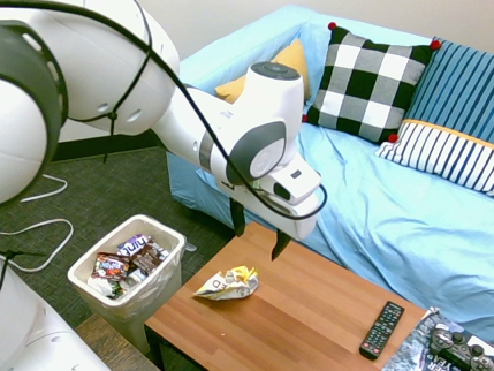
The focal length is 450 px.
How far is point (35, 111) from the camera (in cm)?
24.6
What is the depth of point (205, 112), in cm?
57.8
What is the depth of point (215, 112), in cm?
57.4
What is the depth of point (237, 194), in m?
0.778
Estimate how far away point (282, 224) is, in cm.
72.8
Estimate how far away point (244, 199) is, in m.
0.772
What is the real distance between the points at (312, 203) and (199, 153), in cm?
20.6
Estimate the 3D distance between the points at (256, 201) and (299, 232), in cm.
9.6
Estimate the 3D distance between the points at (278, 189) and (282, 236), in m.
0.114
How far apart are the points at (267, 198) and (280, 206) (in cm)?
2.7
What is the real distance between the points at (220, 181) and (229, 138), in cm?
24.5
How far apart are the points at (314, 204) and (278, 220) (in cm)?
6.9
